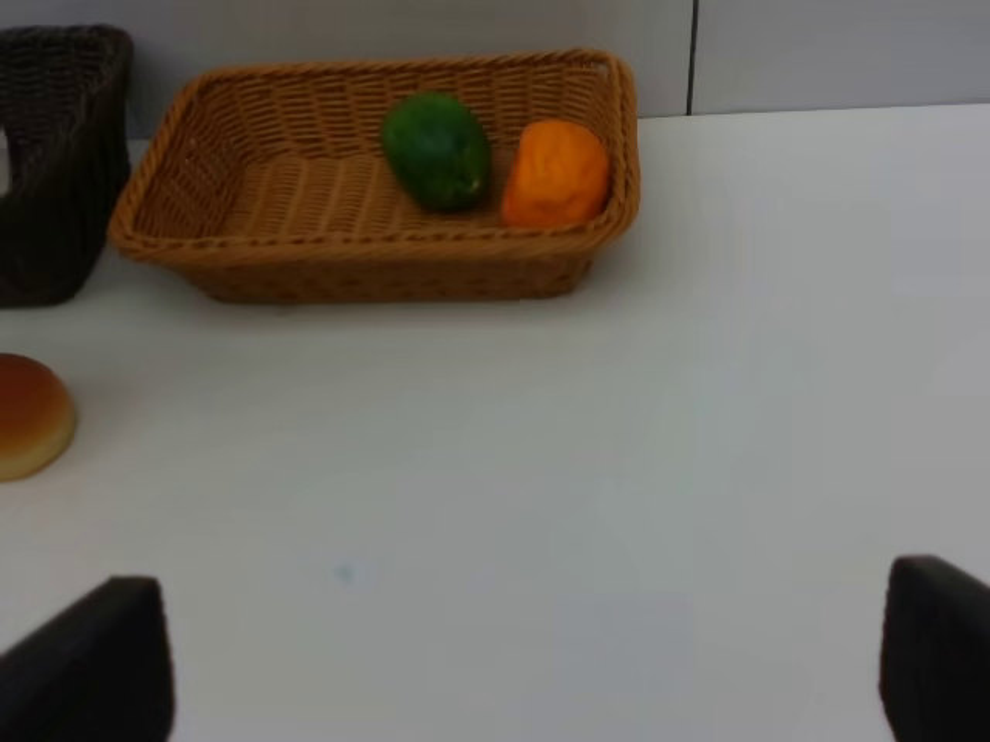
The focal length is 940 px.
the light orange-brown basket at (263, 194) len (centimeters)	30
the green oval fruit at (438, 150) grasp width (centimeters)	6
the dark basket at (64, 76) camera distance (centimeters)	66
